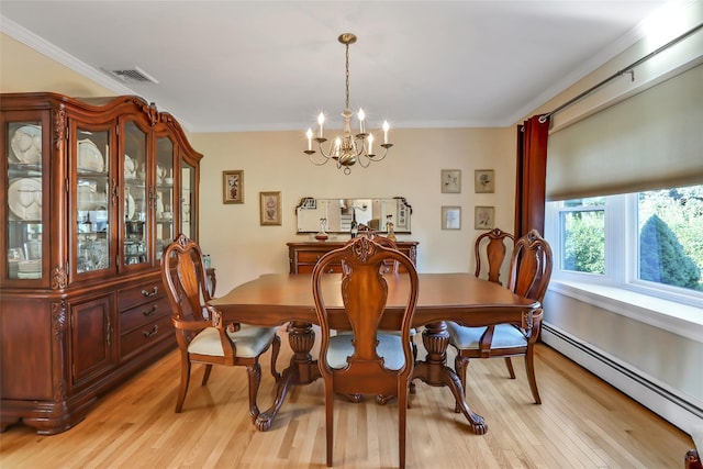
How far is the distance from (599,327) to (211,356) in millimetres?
2761

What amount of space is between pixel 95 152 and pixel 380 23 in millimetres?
2028

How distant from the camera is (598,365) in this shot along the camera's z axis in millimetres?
2428

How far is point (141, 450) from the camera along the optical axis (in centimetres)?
167

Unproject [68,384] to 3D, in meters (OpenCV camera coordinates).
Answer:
(-1.64, 0.87, 1.89)

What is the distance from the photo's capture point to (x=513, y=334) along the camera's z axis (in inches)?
81.0

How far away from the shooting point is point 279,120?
3.87 meters

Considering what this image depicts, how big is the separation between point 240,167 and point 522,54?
3.18 m

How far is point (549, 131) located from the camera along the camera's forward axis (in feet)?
10.2

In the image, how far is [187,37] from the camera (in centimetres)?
218

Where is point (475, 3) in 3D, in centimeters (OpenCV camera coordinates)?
(70, -131, 186)

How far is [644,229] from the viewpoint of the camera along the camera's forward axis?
2.37 m

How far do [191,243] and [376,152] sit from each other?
2.58 metres

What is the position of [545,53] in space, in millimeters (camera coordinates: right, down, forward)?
(1429, -1336, 2410)

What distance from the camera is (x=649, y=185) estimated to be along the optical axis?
80.8 inches

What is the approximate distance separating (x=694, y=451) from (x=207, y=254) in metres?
4.29

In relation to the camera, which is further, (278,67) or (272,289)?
(278,67)

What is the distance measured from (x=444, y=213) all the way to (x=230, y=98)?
105 inches

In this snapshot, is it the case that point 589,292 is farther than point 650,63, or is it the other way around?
point 589,292

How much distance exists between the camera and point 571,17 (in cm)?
198

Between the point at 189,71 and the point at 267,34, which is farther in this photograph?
the point at 189,71
